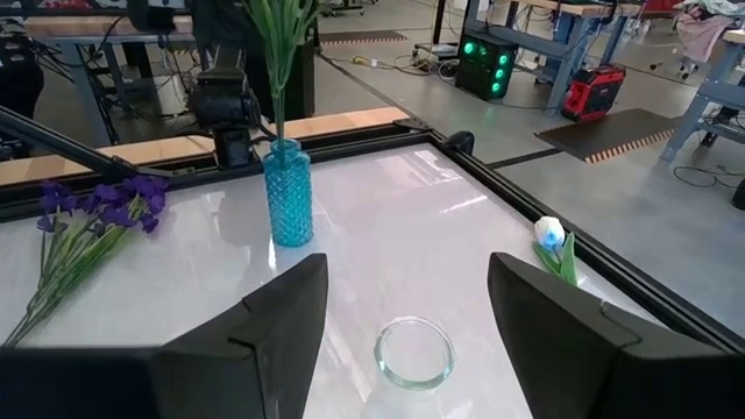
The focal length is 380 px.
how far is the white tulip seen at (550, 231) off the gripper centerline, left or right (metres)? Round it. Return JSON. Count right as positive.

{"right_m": 0.23}

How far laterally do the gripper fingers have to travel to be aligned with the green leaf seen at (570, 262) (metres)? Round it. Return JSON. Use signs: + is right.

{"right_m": 0.23}

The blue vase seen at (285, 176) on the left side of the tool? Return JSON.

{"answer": true}

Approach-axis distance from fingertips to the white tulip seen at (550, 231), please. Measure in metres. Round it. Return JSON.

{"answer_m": 0.36}

